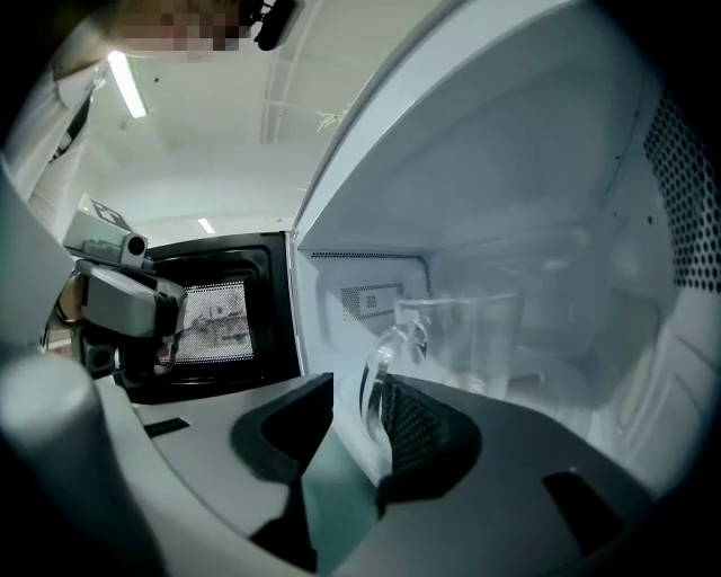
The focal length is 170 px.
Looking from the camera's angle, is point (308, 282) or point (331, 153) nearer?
point (331, 153)

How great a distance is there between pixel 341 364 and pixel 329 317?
75 mm

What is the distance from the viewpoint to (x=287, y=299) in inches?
8.50

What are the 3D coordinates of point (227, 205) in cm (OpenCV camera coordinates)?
(-186.8, -117.4, 189.9)

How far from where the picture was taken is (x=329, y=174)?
0.323 feet

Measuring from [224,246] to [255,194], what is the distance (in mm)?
2662

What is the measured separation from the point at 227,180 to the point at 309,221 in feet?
9.604

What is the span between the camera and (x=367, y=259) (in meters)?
0.264

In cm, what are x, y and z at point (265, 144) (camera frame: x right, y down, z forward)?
(-140.0, -214.2, 188.3)

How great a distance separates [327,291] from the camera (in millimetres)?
230

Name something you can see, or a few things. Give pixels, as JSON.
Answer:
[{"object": "clear glass cup", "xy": [497, 335]}]

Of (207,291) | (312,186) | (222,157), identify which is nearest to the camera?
(312,186)

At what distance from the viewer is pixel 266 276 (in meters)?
0.207

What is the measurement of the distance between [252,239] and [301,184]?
273.4 cm

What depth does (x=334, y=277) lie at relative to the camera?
0.235 m

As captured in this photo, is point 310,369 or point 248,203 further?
point 248,203

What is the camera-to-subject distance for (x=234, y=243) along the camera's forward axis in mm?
187

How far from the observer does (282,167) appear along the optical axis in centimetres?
215.1
